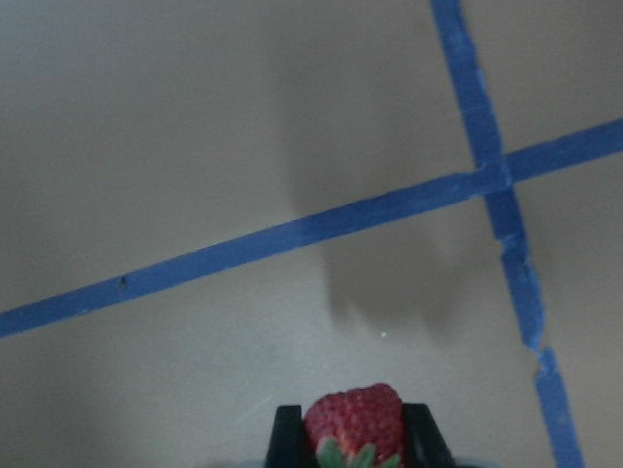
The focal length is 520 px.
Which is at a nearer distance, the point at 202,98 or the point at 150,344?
the point at 202,98

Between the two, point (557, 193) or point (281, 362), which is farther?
point (281, 362)

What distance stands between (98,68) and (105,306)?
0.282 feet

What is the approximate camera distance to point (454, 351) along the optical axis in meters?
0.183

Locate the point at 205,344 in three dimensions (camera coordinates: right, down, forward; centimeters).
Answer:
(-4.0, 4.2, 19.5)

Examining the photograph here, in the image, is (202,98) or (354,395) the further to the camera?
(202,98)

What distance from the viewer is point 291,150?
0.175m

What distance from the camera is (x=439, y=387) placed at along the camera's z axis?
187 mm

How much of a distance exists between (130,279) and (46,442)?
0.086m

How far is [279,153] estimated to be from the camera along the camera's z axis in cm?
17.6

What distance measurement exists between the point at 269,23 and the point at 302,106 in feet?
0.090

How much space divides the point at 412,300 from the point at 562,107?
0.253 ft

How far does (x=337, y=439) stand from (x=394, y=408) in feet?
0.063

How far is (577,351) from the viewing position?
177mm

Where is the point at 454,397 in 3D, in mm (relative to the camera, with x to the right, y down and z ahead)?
(52, 59, 187)

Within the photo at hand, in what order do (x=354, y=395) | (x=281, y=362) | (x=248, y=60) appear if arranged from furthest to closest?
(x=281, y=362), (x=248, y=60), (x=354, y=395)

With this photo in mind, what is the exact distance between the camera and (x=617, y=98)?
0.158m

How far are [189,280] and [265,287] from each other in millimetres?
28

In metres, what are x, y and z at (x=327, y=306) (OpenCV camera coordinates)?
(0.006, 0.026, 0.185)

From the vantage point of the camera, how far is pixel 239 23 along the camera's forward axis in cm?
16.8

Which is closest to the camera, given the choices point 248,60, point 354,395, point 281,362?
point 354,395

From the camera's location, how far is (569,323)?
0.175 metres

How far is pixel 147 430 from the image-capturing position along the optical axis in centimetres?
20.8
